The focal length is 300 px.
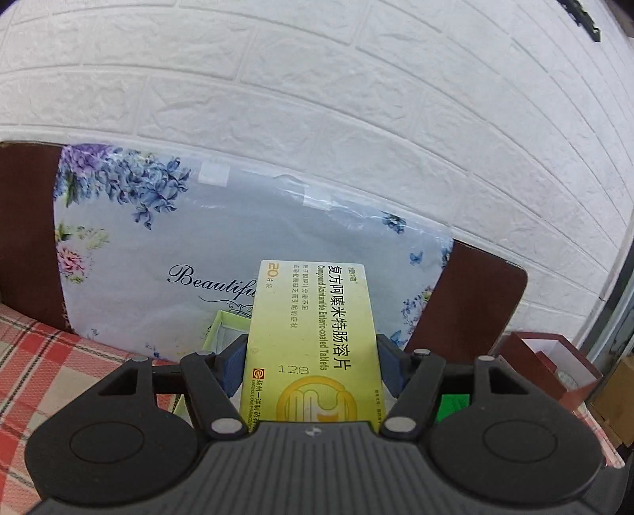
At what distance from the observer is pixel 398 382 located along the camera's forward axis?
10.9 cm

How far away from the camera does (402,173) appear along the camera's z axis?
0.320m

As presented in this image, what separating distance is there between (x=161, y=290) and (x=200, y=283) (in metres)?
0.049

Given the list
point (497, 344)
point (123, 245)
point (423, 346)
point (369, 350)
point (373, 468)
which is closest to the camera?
point (373, 468)

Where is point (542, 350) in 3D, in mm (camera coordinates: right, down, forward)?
(581, 209, 554)

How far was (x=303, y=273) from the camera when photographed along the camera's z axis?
0.170m

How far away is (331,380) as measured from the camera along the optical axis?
0.410 feet

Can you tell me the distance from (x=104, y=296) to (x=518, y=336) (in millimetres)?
684

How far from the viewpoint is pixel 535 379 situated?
1.292ft

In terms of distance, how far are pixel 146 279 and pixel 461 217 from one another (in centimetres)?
40.2

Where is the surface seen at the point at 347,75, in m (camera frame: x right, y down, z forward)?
(0.037, -0.203, 0.261)

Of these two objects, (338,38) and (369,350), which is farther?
(338,38)

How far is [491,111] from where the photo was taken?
0.295 meters

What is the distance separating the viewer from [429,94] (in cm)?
28.0

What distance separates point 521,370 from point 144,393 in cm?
59.4

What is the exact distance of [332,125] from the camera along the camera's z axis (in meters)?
0.285

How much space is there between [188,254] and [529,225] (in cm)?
50.2

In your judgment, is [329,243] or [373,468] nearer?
[373,468]

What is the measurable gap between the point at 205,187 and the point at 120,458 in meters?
0.265

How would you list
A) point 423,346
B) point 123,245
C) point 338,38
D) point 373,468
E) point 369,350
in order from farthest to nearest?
point 423,346
point 123,245
point 338,38
point 369,350
point 373,468

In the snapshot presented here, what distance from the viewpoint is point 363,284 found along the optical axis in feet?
0.544

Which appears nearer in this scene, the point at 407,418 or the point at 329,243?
the point at 407,418

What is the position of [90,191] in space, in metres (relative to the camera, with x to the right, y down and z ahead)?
(-0.238, -0.082, 0.241)
